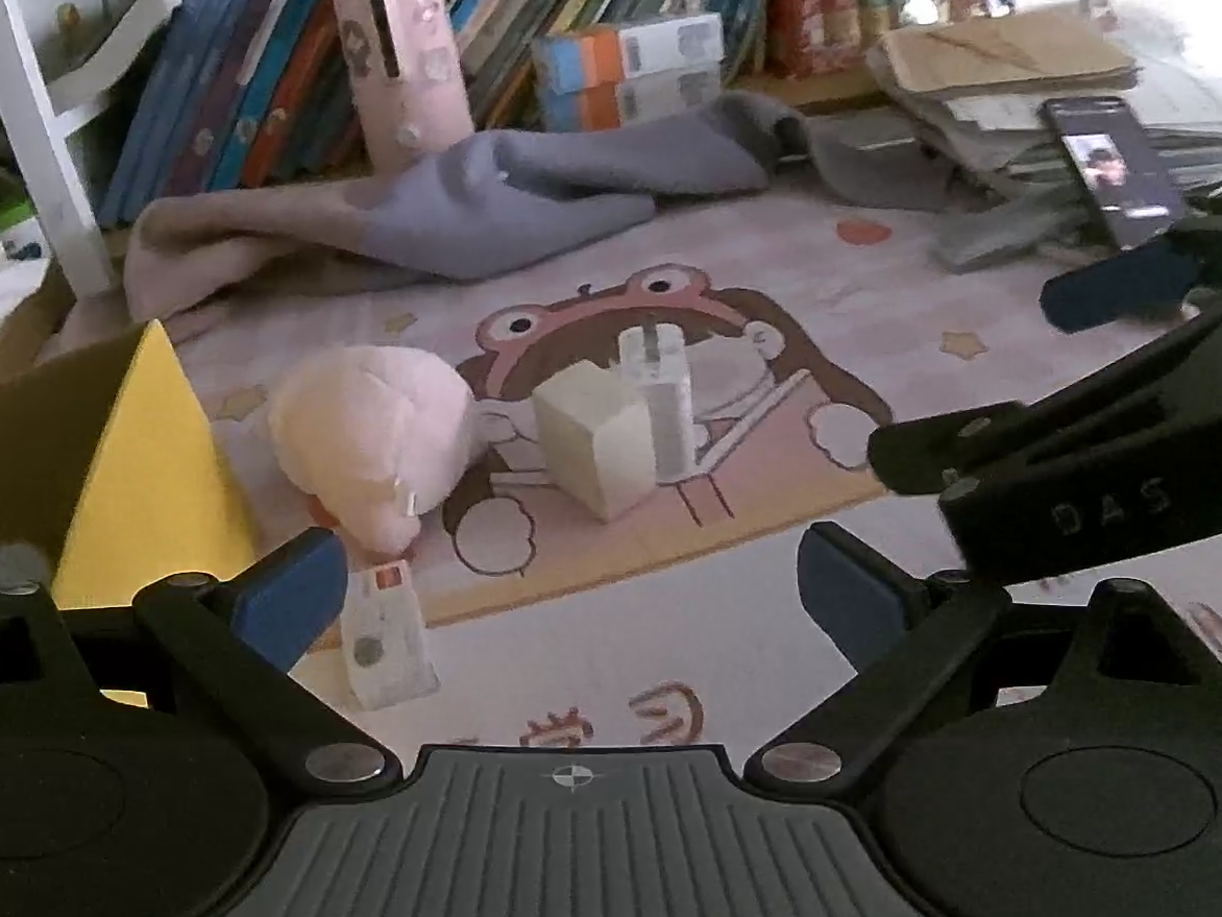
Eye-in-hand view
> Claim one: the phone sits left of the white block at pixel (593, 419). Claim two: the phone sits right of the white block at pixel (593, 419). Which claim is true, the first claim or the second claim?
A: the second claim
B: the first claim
A: the second claim
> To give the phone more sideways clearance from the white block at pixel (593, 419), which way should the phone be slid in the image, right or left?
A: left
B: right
B: right
